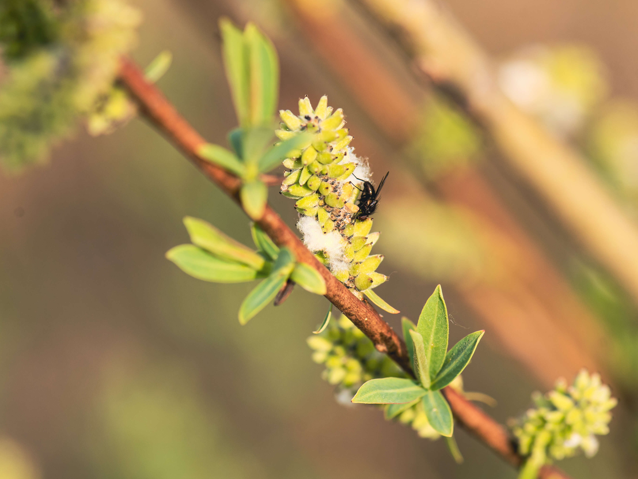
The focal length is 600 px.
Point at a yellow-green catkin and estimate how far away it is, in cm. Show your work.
Position in the image: (330, 195)
Edges: (301, 100), (360, 297)
Apparent size = √((360 - 301)² + (297 - 100)²) = 206 px
True size ≈ 2.0 cm
Depth = focal length · true size / apparent size = 600 · 2.0 / 206 = 5.8 cm
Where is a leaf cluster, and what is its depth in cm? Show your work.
Position in the image: (252, 114)
Edges: (247, 23), (255, 218)
Apparent size = √((255 - 247)² + (218 - 23)²) = 195 px
True size ≈ 1.6 cm
Depth = focal length · true size / apparent size = 600 · 1.6 / 195 = 4.9 cm
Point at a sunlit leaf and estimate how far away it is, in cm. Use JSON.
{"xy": [236, 68], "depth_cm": 5.1}
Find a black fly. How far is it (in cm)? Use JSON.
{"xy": [369, 198], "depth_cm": 6.0}
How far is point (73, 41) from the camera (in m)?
0.085
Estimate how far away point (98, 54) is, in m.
0.081
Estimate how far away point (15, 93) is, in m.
0.088
